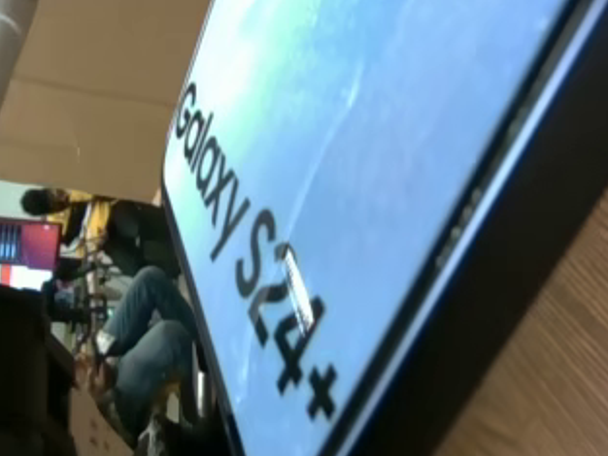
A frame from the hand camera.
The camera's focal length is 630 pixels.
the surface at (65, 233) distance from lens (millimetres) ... 3416
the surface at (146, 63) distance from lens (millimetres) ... 790
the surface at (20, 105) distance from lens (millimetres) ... 782
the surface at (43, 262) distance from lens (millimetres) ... 3203
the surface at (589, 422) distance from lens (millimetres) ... 340
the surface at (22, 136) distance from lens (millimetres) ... 803
